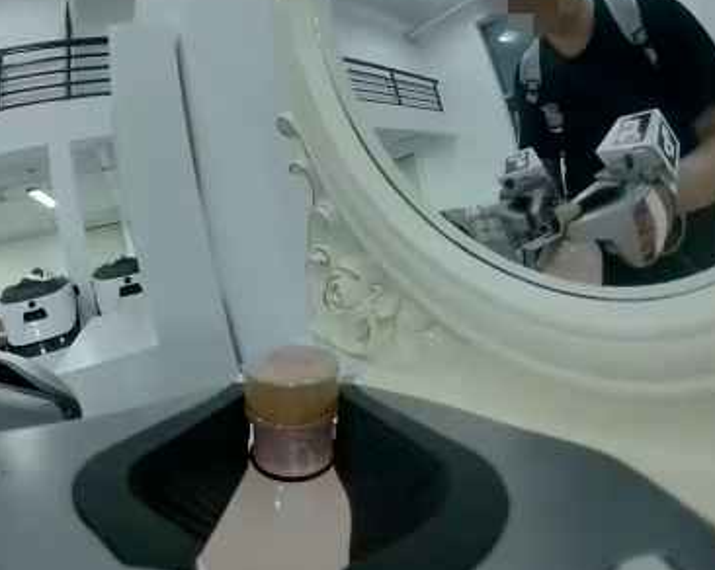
Compute the depth of the tan cap located at x=292, y=389 in camera coordinates.
About 8.7 centimeters

Guess how far the spot at pixel x=276, y=391 is from the lens.
About 8.7 centimeters

Please identify which of the spot at pixel x=108, y=198 and the spot at pixel x=297, y=408 is nearest the camera.
The spot at pixel x=297, y=408

Tell me the distance from the viewpoint to the spot at pixel x=53, y=81.
About 160.4 centimeters

How much depth separates the spot at pixel x=118, y=145 from the spot at pixel x=98, y=305?
About 102.7 centimeters

Please tell me the depth of the spot at pixel x=90, y=63 as seen from the camera.
About 182.7 centimeters

How far apart, point to point, are the spot at pixel x=297, y=408 and the tan cap located at x=292, y=389?
About 0.7 centimeters

